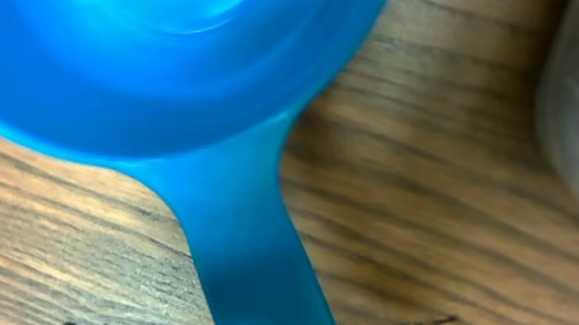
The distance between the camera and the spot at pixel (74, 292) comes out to thirteen centimetres.
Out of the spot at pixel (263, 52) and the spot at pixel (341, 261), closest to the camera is the spot at pixel (263, 52).
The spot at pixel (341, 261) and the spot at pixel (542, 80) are six centimetres apart.
